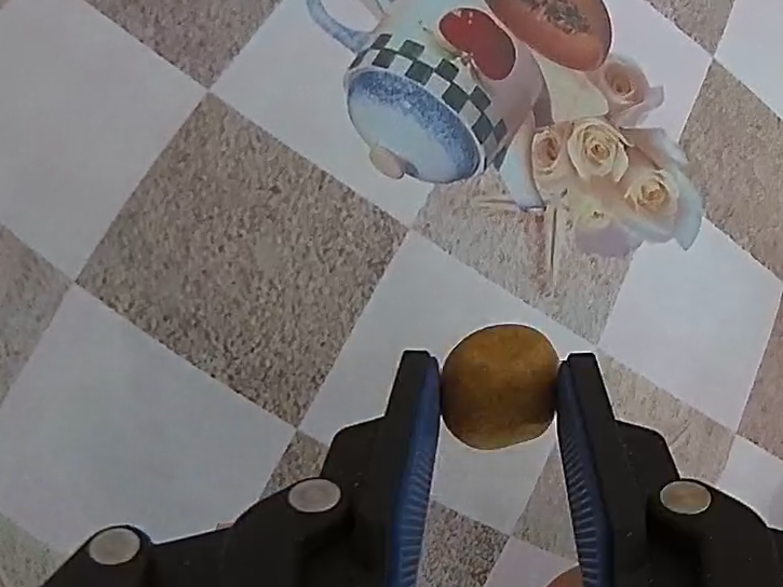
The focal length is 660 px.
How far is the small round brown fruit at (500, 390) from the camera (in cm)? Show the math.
Actual size: about 2.4 cm
Endpoints: (500, 324), (500, 448)
Size in pixels = 448 - 324 = 124 px
Distance = focal length * actual size / size in pixels = 660 * 2.4 / 124 = 12.8 cm
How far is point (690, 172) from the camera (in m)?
0.228
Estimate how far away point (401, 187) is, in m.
0.182
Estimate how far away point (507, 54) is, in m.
0.207
